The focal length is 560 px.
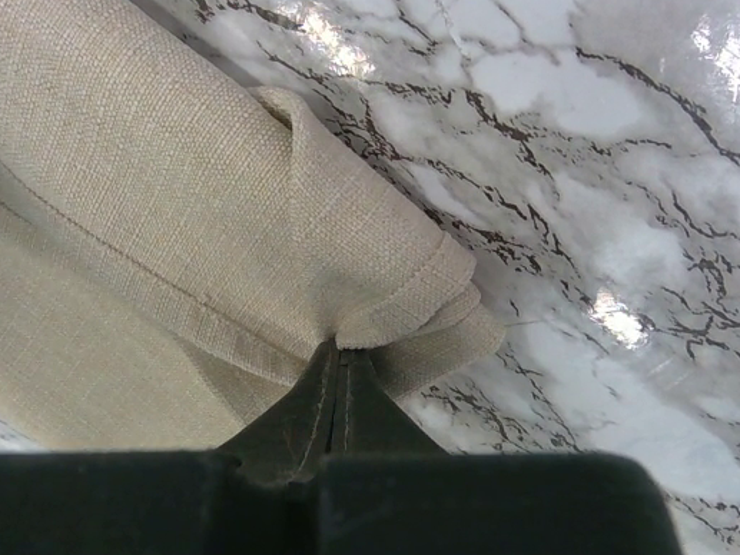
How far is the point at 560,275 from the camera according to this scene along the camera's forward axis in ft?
0.424

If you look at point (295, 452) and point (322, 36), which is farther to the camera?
point (322, 36)

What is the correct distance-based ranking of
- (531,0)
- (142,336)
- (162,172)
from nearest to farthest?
1. (531,0)
2. (162,172)
3. (142,336)

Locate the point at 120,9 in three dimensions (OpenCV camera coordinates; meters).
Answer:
(-0.054, -0.058, 0.121)

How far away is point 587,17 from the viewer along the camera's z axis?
10.2 centimetres

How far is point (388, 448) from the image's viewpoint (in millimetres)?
80

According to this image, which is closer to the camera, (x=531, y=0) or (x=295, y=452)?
(x=295, y=452)

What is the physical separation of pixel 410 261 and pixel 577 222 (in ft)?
0.124

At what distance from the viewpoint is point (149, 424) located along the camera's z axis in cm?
19.7

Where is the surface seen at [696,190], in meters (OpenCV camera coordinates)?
(0.065, -0.017, 0.111)

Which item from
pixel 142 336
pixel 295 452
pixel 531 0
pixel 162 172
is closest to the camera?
pixel 295 452

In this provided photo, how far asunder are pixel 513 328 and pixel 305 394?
0.060 m

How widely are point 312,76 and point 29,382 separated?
6.32 inches

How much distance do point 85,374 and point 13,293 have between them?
3.5cm

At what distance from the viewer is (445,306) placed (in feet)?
0.404

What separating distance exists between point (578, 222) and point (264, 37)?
0.080 meters

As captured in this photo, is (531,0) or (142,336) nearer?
(531,0)

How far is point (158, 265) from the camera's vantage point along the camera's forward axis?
0.148 meters

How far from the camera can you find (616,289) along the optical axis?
12.7cm

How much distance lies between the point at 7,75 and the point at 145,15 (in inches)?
1.38

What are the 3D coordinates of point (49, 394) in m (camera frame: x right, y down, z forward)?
(-0.118, 0.043, 0.203)

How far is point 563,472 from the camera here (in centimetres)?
3.3

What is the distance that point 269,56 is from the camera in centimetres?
12.4
